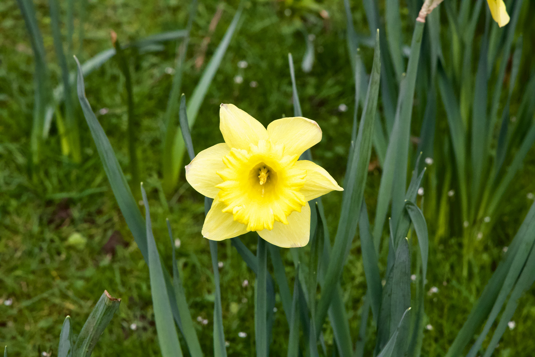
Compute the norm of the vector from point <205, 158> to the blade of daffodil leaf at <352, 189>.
93mm
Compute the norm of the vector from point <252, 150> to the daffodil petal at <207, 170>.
28mm
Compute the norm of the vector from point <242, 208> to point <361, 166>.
81mm
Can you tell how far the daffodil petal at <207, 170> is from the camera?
332mm
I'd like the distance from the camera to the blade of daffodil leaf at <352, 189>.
361mm
